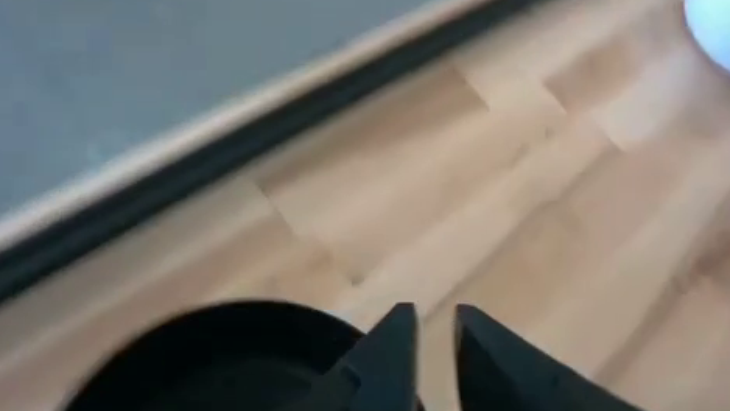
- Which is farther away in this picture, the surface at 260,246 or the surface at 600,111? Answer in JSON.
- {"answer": "surface at 600,111"}
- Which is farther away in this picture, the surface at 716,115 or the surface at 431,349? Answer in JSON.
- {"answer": "surface at 716,115"}
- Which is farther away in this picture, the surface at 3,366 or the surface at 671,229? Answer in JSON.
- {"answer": "surface at 671,229"}
